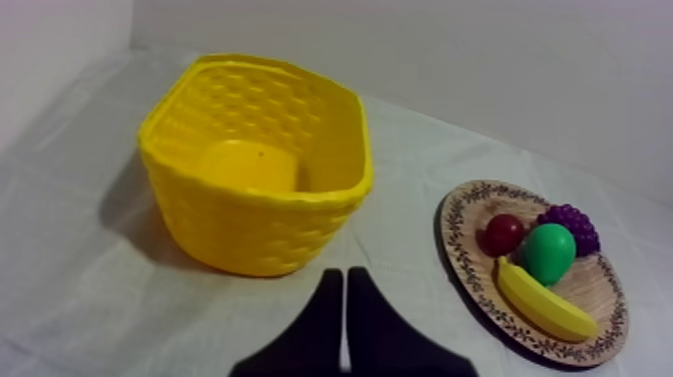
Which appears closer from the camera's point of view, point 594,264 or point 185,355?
point 185,355

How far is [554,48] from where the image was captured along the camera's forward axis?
1.902ft

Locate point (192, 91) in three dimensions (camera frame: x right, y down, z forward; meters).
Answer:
(-0.150, -0.105, 0.376)

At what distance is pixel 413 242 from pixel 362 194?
16.1cm

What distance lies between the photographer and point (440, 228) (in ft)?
1.465

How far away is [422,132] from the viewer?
2.069 feet

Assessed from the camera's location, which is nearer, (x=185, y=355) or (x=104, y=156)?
(x=185, y=355)

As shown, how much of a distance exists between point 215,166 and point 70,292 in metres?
0.215

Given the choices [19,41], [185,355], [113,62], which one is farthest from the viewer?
[113,62]

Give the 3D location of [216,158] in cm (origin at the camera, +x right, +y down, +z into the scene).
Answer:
(-13.7, -3.8, 43.1)

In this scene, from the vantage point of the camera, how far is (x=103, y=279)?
0.278 meters

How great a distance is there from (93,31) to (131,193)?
326 mm

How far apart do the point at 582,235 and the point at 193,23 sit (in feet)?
2.337

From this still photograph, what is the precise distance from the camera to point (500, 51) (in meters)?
0.599

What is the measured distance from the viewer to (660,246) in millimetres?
540

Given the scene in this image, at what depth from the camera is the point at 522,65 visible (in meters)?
0.607

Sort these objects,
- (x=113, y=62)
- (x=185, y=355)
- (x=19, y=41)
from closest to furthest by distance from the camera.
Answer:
(x=185, y=355) < (x=19, y=41) < (x=113, y=62)

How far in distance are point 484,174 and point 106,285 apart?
1.720 feet

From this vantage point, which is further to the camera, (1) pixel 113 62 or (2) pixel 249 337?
(1) pixel 113 62

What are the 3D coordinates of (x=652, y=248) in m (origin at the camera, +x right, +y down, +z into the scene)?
(0.578, 0.102, 0.527)

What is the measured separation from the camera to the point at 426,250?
411 millimetres

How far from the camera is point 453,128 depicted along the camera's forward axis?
674 millimetres

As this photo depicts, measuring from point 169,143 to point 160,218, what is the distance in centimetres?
7.2
